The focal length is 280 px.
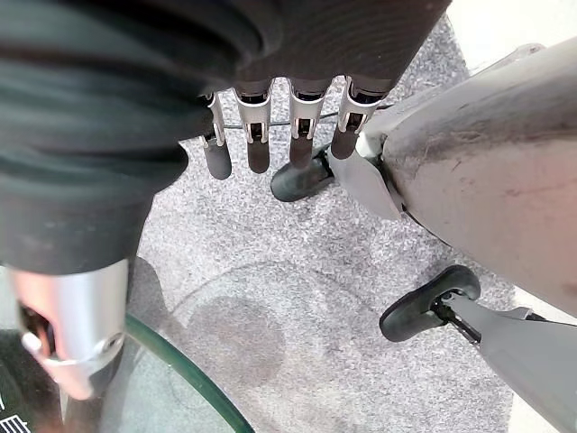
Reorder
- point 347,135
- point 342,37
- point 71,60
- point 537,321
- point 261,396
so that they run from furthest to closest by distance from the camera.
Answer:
point 261,396 > point 537,321 > point 347,135 > point 342,37 > point 71,60

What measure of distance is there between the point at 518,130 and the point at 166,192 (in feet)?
1.891

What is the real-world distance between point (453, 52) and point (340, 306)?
49.1 cm

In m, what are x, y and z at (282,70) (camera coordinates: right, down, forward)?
(0.002, -0.041, 0.073)

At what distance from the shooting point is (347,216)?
0.545m

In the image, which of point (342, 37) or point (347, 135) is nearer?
point (342, 37)

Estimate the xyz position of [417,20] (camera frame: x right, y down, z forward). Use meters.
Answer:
(0.030, -0.044, 0.060)

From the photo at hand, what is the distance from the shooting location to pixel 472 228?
101 mm

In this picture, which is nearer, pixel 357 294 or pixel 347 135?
pixel 347 135

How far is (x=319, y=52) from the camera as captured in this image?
0.066 metres

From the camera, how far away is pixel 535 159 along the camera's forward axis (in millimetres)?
60

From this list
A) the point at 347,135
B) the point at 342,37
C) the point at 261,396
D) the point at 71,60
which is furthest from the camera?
the point at 261,396

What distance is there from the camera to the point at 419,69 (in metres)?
0.489

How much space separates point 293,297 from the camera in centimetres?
59.0

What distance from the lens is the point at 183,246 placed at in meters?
0.592

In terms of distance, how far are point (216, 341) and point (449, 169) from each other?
24.72 inches

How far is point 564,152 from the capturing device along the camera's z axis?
0.166ft

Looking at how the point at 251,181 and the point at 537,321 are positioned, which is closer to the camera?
the point at 537,321

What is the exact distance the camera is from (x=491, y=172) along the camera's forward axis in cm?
8.0

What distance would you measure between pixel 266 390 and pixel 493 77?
70.3 centimetres

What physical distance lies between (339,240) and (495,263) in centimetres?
47.3

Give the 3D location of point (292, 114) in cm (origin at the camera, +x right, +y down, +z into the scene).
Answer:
(0.9, -6.0, 14.6)
